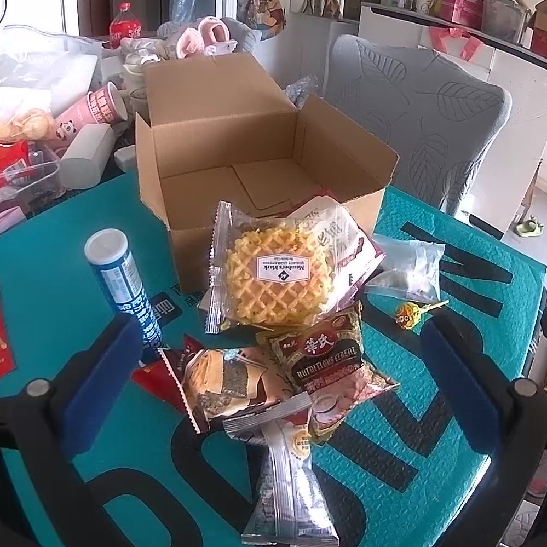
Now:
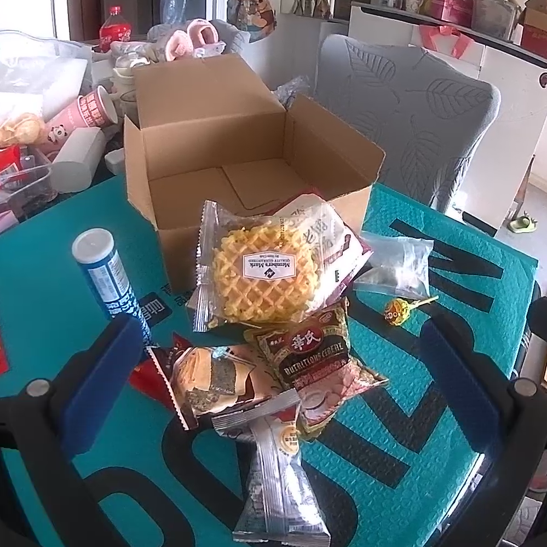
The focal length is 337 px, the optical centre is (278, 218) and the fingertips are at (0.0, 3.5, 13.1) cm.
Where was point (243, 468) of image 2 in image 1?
[253, 471]
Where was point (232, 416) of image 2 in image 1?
[244, 419]
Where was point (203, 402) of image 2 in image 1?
[215, 405]
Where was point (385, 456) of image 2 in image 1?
[394, 460]
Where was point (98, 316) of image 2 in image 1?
[107, 317]
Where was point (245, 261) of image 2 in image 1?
[259, 263]
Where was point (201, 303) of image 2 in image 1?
[213, 304]
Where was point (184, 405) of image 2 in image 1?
[196, 408]
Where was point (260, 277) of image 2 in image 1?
[274, 280]
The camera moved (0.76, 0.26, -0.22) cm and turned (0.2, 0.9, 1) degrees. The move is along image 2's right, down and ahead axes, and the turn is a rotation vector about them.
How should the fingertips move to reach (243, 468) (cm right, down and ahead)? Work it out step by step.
Same point in image 1: (253, 471)
Lens distortion: too large to triangulate
Depth: about 20.5 cm
Right of the camera: about -2.7 cm
Down from the camera: about 19.2 cm
From the fingertips = (right, down, depth) - fingertips = (-2.7, 19.2, 20.5) - (0.0, 3.5, 13.1) = (-2.7, 15.7, 7.4) cm
Would closing now pinch that exact spot? no
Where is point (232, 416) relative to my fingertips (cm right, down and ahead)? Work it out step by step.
Same point in image 1: (244, 419)
Lens distortion: too large to triangulate
Depth: about 21.9 cm
Right of the camera: about -3.4 cm
Down from the camera: about 14.8 cm
From the fingertips = (right, down, depth) - fingertips = (-3.4, 14.8, 21.9) - (0.0, 3.5, 13.1) = (-3.4, 11.3, 8.8) cm
Would closing now pinch that exact spot? no
